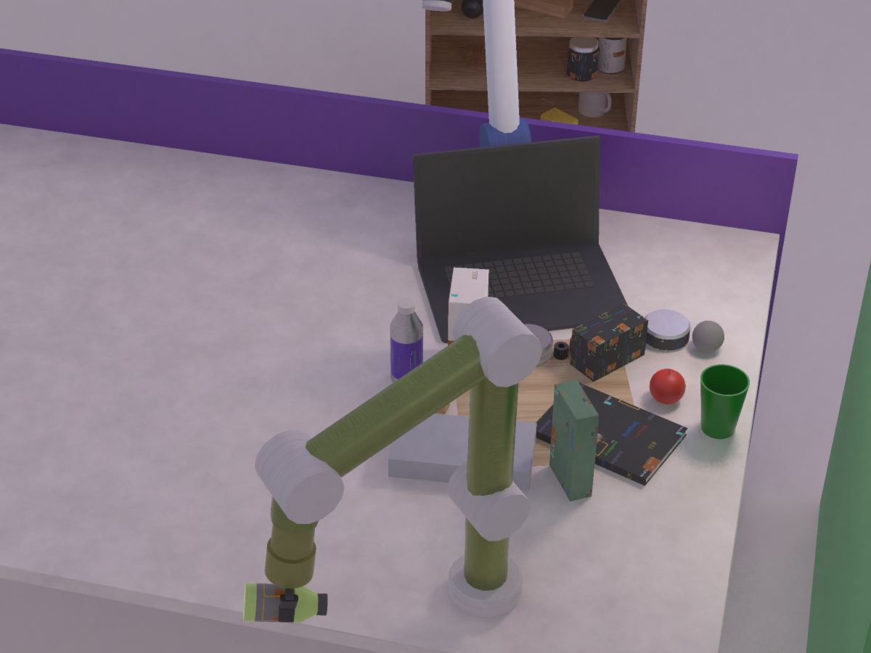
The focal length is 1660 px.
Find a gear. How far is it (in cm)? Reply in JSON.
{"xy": [561, 350], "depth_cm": 291.8}
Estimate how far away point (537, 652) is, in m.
2.409
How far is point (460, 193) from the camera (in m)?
3.087
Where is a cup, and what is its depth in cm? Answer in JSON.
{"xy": [722, 399], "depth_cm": 270.3}
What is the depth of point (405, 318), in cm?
279.2
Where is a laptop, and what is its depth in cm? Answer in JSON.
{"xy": [516, 229], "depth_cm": 314.3}
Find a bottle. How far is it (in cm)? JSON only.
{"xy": [405, 339], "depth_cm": 280.4}
